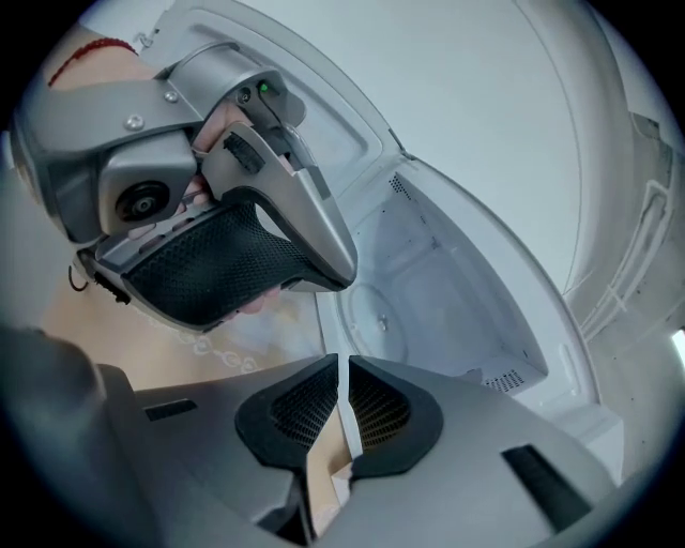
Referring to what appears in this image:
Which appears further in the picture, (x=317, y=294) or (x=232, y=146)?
(x=317, y=294)

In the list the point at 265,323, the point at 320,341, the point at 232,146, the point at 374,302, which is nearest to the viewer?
the point at 232,146

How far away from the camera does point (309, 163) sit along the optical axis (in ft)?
0.314

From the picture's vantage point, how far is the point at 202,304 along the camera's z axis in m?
0.075

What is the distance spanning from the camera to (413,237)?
1.149 feet

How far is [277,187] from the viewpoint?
7.9 centimetres

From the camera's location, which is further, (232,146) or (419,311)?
(419,311)

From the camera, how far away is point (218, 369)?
0.118 metres

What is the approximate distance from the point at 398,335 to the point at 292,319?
0.222m

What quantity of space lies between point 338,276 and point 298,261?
32 mm

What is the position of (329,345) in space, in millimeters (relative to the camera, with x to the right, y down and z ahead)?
(-19, 91, 205)

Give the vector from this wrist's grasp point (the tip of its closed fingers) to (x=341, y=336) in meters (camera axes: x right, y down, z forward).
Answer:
(0.005, 0.026, 0.101)

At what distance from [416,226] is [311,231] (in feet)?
0.946

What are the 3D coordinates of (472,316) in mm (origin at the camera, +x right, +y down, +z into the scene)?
(274, 84, 287)

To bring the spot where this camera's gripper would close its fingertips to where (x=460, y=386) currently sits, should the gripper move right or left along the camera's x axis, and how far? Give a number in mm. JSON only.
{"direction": "right", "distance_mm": 50}

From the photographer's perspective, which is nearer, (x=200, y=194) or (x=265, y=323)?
(x=200, y=194)

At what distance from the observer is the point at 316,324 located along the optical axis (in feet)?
0.772

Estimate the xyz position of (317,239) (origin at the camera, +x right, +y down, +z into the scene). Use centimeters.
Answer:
(-1.6, -2.3, 9.8)

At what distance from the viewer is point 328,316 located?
0.226 meters

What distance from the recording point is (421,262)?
0.404 metres

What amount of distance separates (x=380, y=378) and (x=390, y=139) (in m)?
0.249

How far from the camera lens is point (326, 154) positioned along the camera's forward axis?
18.0 cm

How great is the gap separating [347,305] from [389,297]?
0.558 ft

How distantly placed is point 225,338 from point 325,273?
5.07 inches

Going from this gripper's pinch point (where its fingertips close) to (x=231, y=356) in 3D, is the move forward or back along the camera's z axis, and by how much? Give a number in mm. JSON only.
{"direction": "forward", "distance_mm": 27}

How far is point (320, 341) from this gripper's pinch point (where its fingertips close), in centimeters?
12.5

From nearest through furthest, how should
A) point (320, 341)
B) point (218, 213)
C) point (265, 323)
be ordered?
point (218, 213) < point (265, 323) < point (320, 341)
